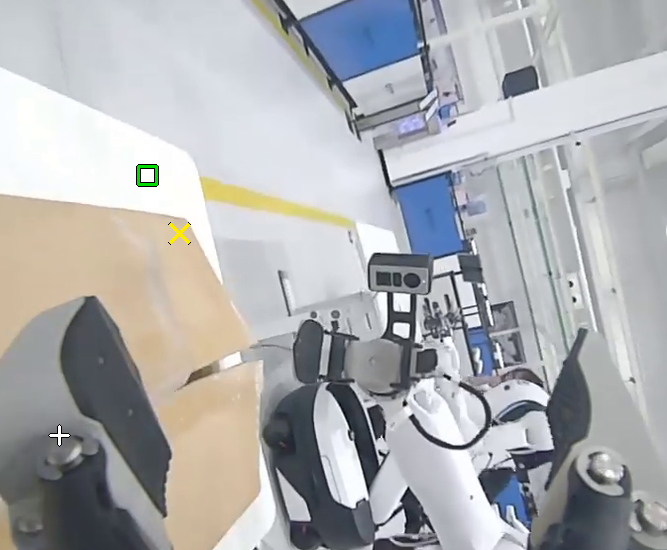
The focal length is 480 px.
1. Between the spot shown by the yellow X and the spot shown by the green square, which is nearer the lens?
the spot shown by the yellow X
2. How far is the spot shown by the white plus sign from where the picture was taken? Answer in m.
0.076 m
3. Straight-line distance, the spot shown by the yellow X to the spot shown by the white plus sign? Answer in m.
0.309 m
